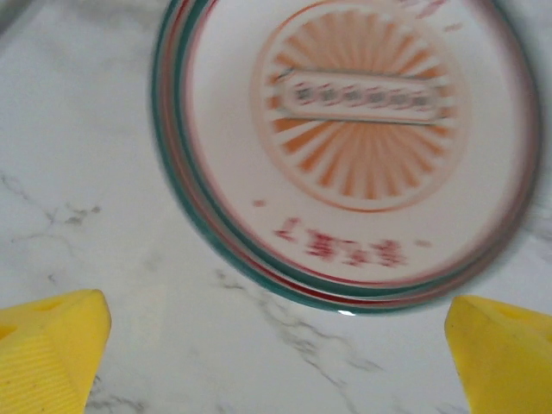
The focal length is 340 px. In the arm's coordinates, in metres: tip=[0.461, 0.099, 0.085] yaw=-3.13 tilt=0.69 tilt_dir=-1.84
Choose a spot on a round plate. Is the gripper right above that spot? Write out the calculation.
Round plate: pixel (362, 147)
Going straight down, the gripper lands at: (245, 286)
Offset right in the image ≈ 0.054 m
Offset up in the image ≈ 0.068 m
Image right, in the arm's axes = (cos(yaw), sin(yaw)) = (cos(-3.13), sin(-3.13)) = (-1.000, -0.012)
Image up, in the arm's axes = (-sin(yaw), cos(yaw)) = (0.012, -1.000)
Move = offset right × image right + offset up × image up = 0.054 × (-1.000, -0.012) + 0.068 × (0.012, -1.000) = (-0.053, -0.069) m
Goal = tip + move = (0.461, 0.099) + (-0.053, -0.069) = (0.408, 0.030) m
Length of the move = √((-0.053)² + (-0.069)²) = 0.087 m
Lined up (within 0.02 m)? 0.087 ≥ 0.02, so no
